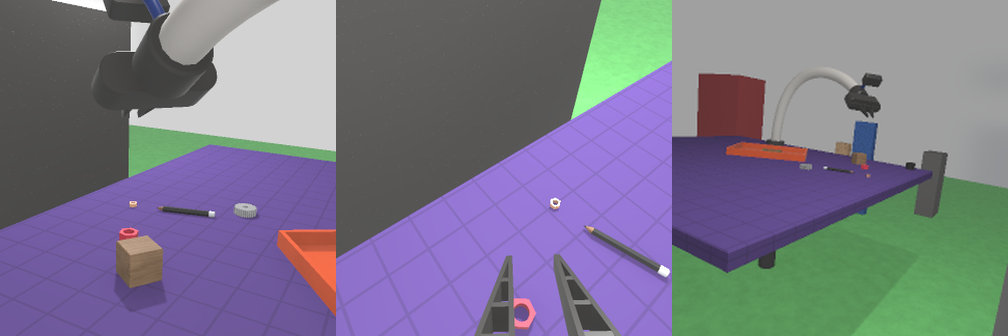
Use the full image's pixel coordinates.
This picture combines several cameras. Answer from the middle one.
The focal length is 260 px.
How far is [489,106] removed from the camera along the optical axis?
799 millimetres

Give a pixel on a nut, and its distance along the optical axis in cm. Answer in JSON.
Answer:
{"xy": [530, 309], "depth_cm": 26.6}

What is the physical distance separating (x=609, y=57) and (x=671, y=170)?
187.0 centimetres

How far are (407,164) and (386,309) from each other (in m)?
0.504

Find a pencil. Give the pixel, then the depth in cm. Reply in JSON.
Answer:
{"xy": [629, 251], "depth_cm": 31.0}

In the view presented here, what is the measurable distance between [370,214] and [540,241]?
618 millimetres

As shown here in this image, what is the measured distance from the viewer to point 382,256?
31.5 cm

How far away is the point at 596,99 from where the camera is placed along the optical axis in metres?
1.636

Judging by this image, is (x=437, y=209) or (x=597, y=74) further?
(x=597, y=74)

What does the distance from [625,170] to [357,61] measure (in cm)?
51.8

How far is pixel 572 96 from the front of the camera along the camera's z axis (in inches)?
42.27

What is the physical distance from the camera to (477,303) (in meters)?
0.283

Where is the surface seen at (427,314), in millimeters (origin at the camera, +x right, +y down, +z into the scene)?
(-81, 155, 276)

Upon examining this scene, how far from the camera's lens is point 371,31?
18.82 inches

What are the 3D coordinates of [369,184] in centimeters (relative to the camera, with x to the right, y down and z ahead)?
(-35.8, 4.3, 69.3)

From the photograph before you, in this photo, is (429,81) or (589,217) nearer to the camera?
(589,217)

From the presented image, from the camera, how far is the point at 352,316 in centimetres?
27.5

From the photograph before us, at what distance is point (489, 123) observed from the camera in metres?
0.850
